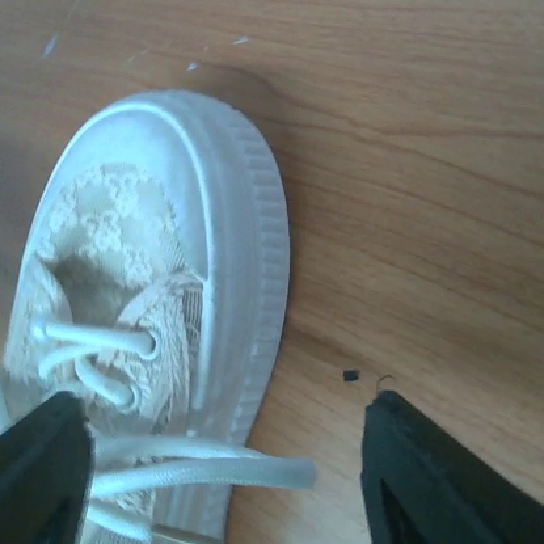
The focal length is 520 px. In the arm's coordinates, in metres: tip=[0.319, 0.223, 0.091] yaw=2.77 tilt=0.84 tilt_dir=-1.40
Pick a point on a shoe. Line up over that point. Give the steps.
Shoe: pixel (150, 306)
Where the gripper would land: (354, 396)
Gap right in the image ≈ -0.043 m
Gap up in the image ≈ 0.026 m
Image right, in the arm's axes = (cos(yaw), sin(yaw)) = (cos(2.77), sin(2.77)) = (-0.932, 0.363)
Image up, in the arm's axes = (-sin(yaw), cos(yaw)) = (-0.363, -0.932)
Move = gap right × image right + gap up × image up = -0.043 × (-0.932, 0.363) + 0.026 × (-0.363, -0.932) = (0.031, -0.040) m
New position = tip + move = (0.319, 0.223) + (0.031, -0.040) = (0.350, 0.183) m
Distance to move = √(0.031² + (-0.040)²) = 0.051 m
Lined up before moving (within 0.02 m)? 0.051 ≥ 0.02, so no
